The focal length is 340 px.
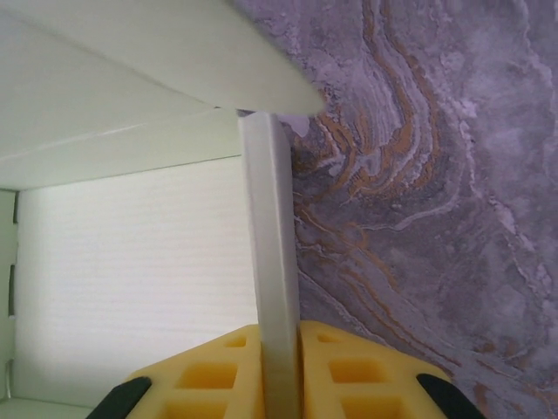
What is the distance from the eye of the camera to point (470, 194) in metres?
0.099

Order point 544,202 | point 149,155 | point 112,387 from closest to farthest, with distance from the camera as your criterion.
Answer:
point 544,202
point 149,155
point 112,387

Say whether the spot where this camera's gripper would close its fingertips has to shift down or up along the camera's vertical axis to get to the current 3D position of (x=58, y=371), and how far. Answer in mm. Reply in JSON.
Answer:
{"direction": "down", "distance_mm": 36}

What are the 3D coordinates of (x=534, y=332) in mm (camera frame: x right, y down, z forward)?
(69, 33, 92)

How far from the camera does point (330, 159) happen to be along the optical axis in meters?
0.115

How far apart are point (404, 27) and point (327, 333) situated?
3.77 inches

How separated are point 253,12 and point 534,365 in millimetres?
146

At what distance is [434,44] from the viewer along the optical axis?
0.104 meters

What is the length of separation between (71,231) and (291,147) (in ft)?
0.344

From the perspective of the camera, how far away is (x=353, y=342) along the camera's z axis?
77 mm

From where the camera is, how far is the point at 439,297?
10.1 cm

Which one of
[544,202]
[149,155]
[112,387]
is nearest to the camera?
[544,202]

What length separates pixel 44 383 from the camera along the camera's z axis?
0.152 m

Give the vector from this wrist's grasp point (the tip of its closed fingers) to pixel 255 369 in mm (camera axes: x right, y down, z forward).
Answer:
(-6, -4, -26)

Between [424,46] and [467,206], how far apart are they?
0.051m

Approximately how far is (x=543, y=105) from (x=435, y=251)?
50 millimetres

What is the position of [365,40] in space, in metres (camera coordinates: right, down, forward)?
(0.028, -0.056, 0.112)

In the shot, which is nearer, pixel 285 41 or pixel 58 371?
pixel 285 41

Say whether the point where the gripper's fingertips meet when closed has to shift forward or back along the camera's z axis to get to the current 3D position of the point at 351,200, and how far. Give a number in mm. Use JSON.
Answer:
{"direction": "forward", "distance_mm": 19}

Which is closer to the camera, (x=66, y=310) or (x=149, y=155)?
(x=149, y=155)

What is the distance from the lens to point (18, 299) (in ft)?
0.524

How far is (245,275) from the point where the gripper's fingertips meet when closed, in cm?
3.3

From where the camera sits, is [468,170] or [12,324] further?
[12,324]

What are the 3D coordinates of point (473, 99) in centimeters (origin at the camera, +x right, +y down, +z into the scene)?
(5.7, -3.3, 9.9)

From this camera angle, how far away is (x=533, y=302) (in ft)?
0.302

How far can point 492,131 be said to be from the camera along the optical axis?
0.097 meters
